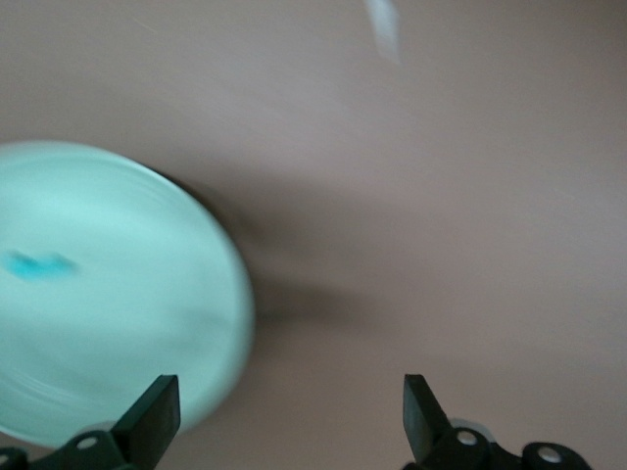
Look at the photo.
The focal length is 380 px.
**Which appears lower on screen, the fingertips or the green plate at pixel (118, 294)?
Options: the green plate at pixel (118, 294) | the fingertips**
the fingertips

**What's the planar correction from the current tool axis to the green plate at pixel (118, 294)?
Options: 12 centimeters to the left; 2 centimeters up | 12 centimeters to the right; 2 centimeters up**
12 centimeters to the left; 2 centimeters up

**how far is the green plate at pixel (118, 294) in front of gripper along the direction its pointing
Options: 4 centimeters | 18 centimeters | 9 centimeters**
9 centimeters

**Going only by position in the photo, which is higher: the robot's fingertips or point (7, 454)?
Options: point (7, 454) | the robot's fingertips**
the robot's fingertips

